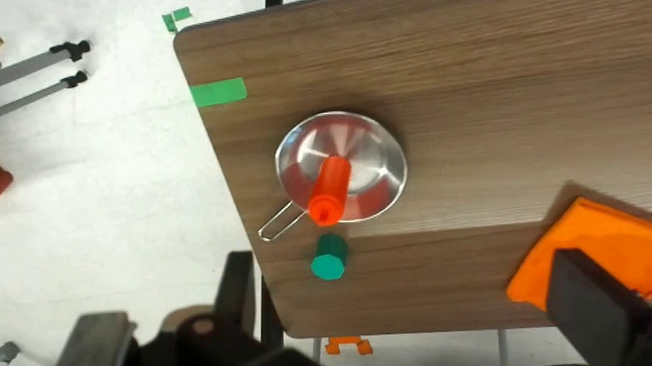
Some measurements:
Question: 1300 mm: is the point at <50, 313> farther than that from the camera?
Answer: yes

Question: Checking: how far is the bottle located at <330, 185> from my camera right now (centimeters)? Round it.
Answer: Roughly 54 cm from the viewpoint.

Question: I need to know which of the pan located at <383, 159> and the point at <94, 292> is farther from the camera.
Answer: The point at <94, 292>.

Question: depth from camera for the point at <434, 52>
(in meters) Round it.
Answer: Its depth is about 0.53 m.

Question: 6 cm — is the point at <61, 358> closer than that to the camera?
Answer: no

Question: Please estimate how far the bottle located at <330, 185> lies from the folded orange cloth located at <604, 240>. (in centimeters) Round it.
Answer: Best guess: 30 cm.

